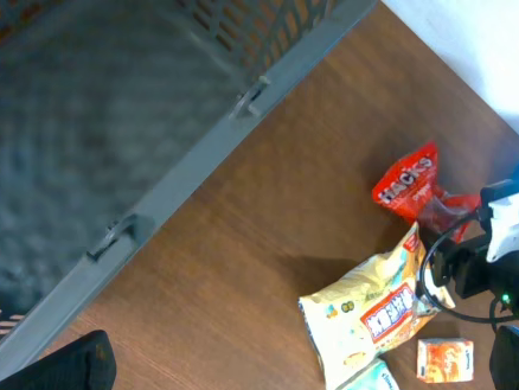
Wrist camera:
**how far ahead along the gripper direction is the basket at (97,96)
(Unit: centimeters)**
36.7

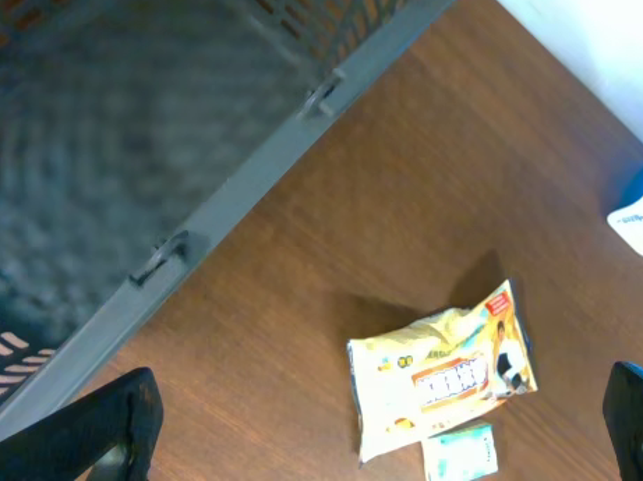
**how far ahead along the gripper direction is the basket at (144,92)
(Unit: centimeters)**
37.1

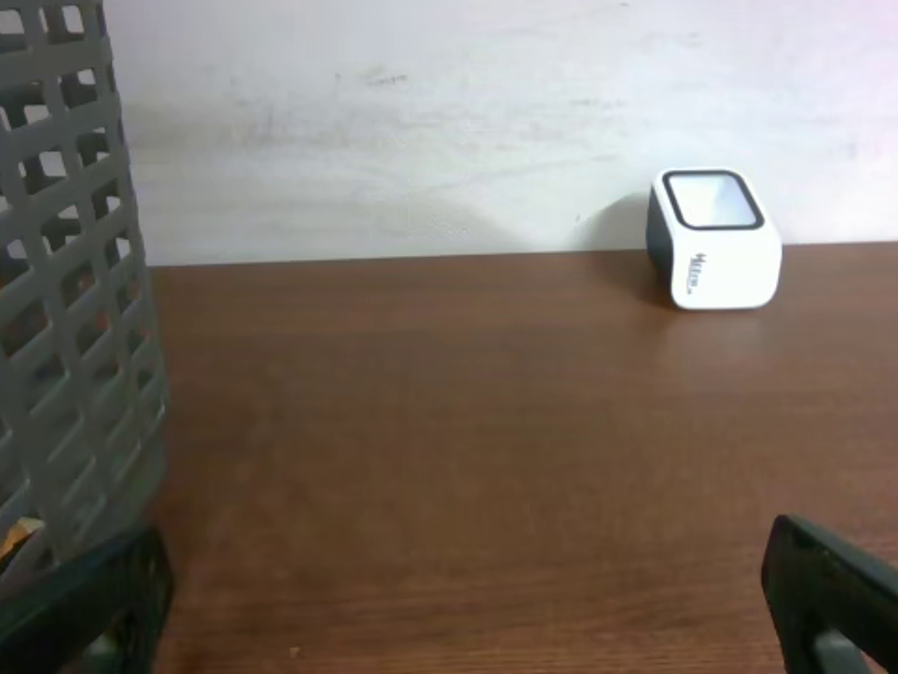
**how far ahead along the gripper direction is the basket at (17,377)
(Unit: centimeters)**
11.0

